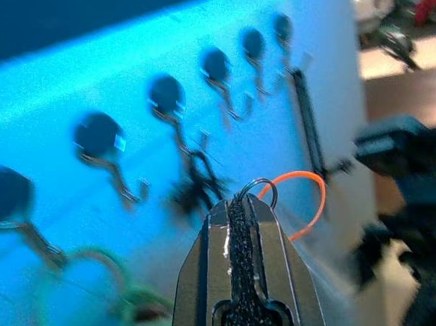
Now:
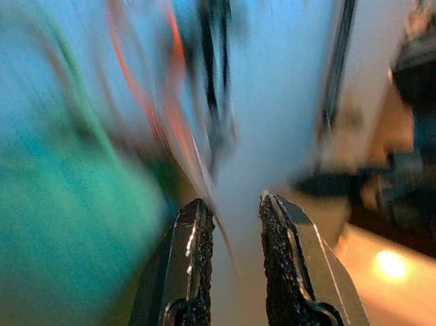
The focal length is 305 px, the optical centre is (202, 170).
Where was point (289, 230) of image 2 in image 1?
on the gripper
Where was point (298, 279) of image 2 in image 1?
on the gripper
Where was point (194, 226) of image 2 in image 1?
on the gripper
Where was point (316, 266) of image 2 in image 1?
on the gripper
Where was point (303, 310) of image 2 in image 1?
on the gripper
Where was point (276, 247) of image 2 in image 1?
on the gripper
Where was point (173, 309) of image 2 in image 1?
on the gripper
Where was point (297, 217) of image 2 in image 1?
on the gripper
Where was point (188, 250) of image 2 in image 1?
on the gripper
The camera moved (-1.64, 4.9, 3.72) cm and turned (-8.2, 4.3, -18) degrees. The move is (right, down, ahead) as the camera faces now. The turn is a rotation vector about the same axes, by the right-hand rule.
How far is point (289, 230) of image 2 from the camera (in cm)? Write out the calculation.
Match in image 1: it moves with the camera, so can't triangulate
Estimated depth ~ 8.2 cm
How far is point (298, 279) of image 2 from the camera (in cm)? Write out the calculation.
Match in image 1: it moves with the camera, so can't triangulate
Estimated depth ~ 7.0 cm
